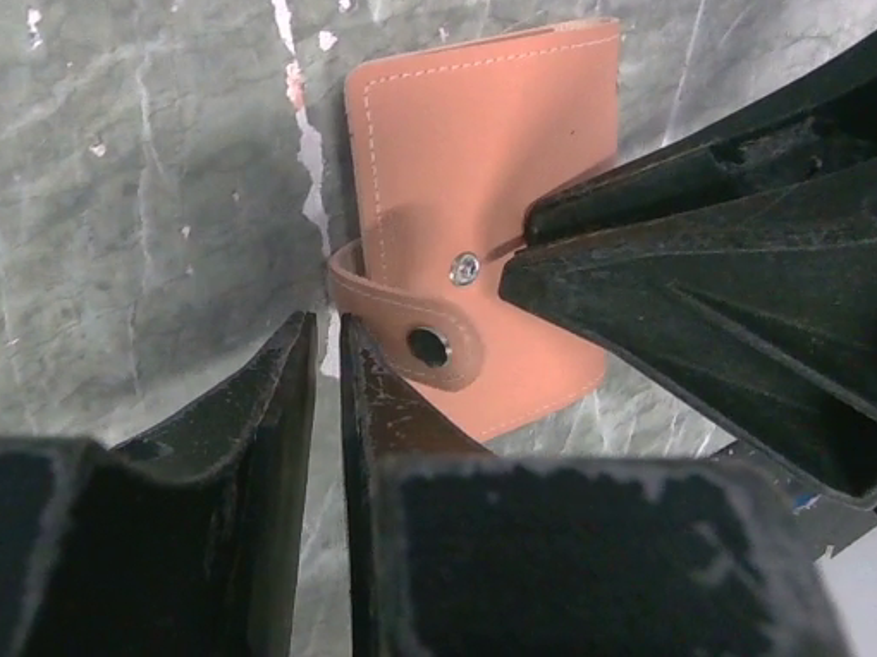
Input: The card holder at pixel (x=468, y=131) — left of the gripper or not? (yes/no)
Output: no
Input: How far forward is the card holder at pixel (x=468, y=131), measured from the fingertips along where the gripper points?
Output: about 3.6 centimeters
